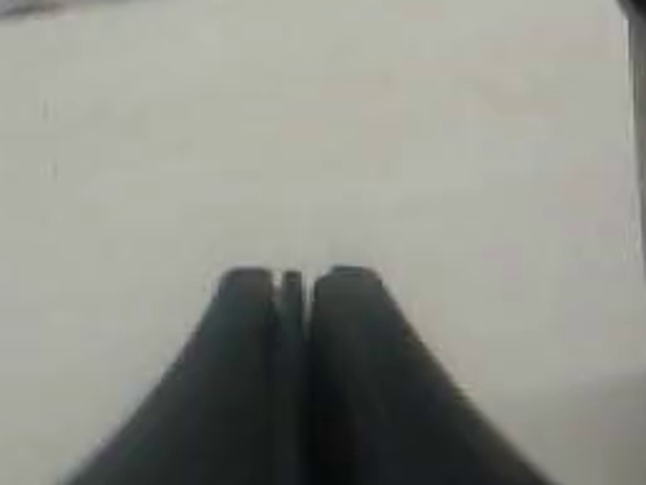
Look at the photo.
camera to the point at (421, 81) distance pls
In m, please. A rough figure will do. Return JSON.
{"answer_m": 0.59}
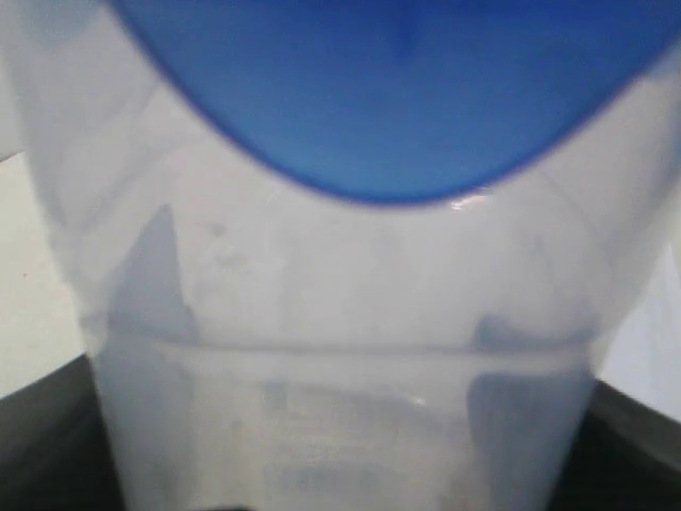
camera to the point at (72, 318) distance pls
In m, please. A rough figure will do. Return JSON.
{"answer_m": 0.29}
